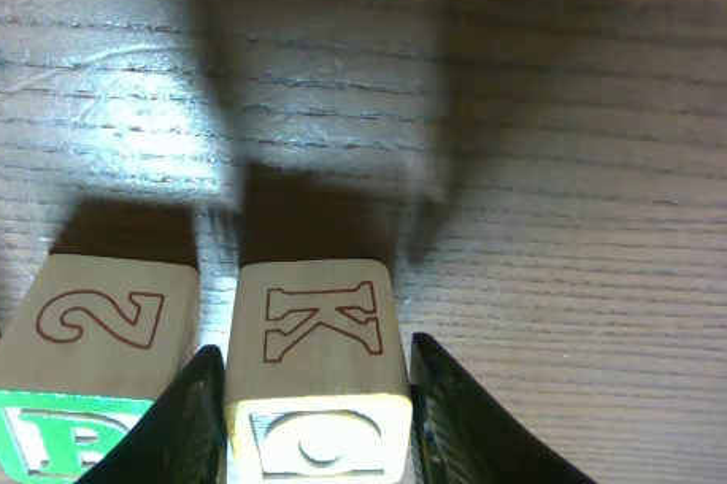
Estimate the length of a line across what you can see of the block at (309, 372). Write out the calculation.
True span: about 2.9 cm
Edges: (227, 372), (405, 372)
Span in the image = 405 - 227 = 178 px
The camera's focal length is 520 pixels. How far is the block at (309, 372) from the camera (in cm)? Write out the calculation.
Depth = focal length * true span / span in the image = 520 * 2.9 / 178 = 8.5 cm
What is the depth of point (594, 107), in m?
0.084
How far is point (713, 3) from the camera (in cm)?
7.4
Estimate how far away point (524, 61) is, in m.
0.080
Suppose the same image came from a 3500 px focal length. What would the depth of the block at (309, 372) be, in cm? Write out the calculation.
Depth = focal length * true span / span in the image = 3500 * 2.9 / 178 = 57.0 cm
